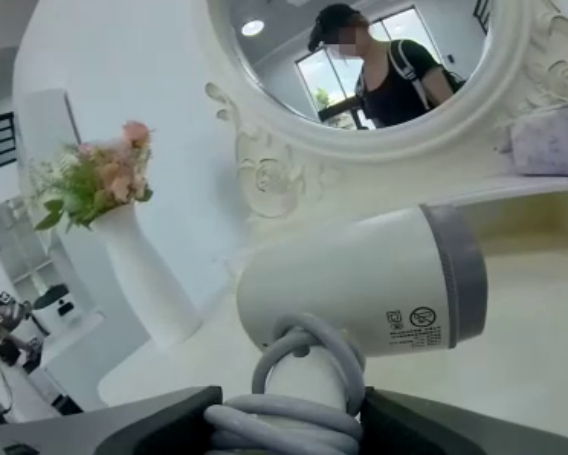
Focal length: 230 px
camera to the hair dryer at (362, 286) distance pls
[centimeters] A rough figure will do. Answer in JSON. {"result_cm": 9}
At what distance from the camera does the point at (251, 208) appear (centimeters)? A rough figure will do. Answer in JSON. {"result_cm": 50}
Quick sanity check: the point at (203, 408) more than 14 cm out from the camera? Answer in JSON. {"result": false}
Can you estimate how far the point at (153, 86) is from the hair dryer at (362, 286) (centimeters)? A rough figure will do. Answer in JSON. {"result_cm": 71}
